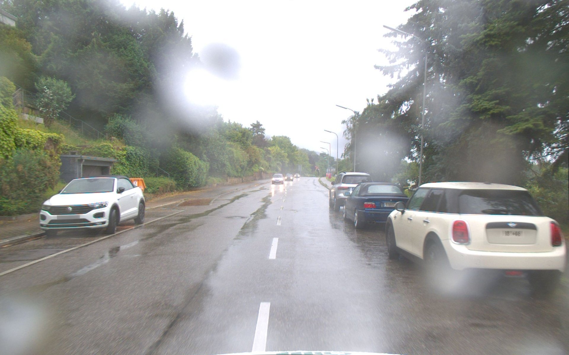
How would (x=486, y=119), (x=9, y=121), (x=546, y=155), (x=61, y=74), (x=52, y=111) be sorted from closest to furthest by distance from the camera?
(x=486, y=119) < (x=546, y=155) < (x=9, y=121) < (x=52, y=111) < (x=61, y=74)

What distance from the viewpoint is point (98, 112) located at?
35.1m

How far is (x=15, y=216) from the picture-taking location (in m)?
15.3

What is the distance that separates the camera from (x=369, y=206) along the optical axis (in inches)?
525

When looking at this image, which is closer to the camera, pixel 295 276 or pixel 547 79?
pixel 295 276

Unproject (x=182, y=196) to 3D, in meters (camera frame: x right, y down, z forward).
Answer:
(-7.04, 1.40, 31.78)

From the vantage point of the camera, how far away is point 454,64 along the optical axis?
1882 cm

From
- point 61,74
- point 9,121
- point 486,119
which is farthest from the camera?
point 61,74

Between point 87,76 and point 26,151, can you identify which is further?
point 87,76

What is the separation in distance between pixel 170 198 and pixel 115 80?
525 inches

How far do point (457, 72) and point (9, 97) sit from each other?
61.3ft

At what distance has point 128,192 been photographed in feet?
45.9

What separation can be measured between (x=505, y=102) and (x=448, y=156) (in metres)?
6.37

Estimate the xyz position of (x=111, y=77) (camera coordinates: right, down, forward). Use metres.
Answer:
(-12.91, -6.74, 34.79)

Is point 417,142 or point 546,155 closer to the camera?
point 546,155

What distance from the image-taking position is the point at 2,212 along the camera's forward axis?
1514cm

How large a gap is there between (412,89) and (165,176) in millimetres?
18657

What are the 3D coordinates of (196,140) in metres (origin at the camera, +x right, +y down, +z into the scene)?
(-7.63, -2.71, 39.22)

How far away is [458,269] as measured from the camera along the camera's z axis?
20.2ft

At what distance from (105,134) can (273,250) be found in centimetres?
2937

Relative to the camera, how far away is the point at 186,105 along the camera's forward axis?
36283mm

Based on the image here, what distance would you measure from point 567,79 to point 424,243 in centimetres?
580

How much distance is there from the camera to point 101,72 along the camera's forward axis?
36795mm
